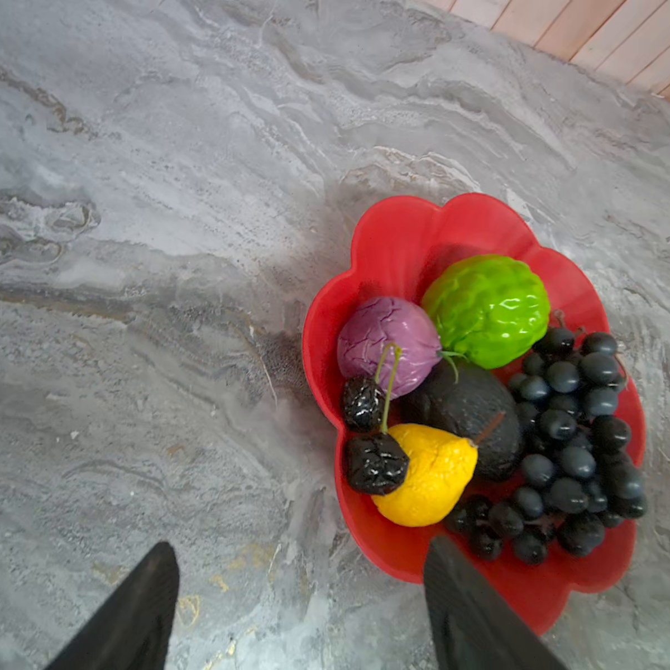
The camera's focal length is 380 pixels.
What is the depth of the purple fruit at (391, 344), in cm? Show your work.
Real size: about 5.6 cm
Edge pixels: (344, 324), (435, 364)
Size in pixels = sqrt((435 - 344)^2 + (364 - 324)^2) = 99 px
Depth = focal length * real size / size in pixels = 380 * 5.6 / 99 = 21.5 cm
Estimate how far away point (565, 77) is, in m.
0.45
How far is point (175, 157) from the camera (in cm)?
25.7
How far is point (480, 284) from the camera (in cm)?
23.4
